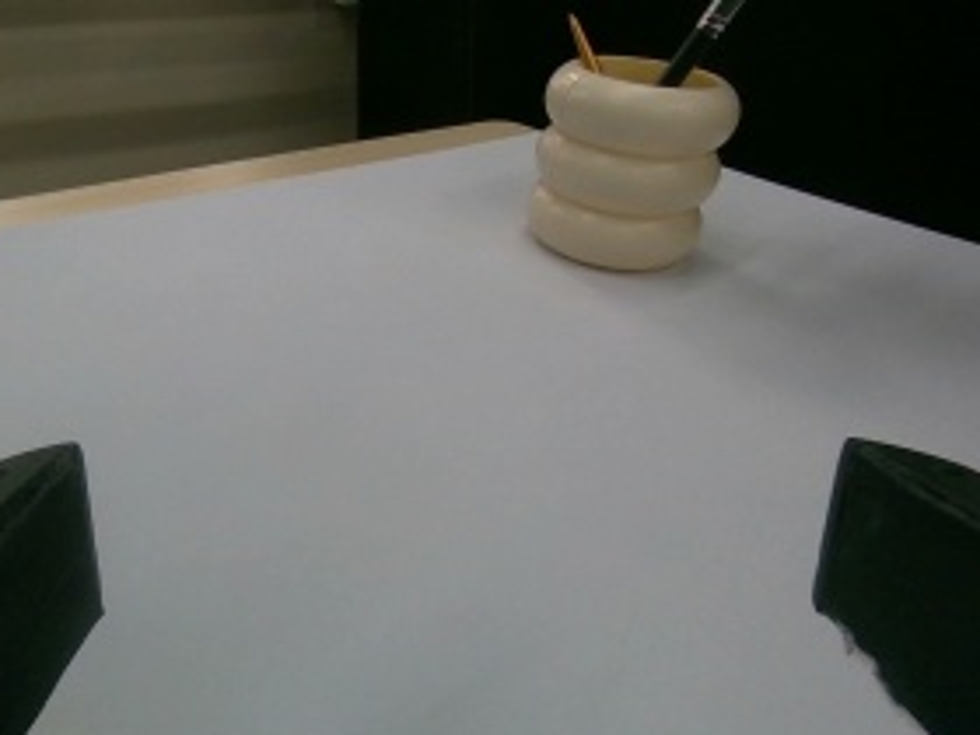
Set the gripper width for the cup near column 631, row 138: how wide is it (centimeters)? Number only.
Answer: 9.8
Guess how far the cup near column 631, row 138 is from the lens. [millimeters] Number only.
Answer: 387
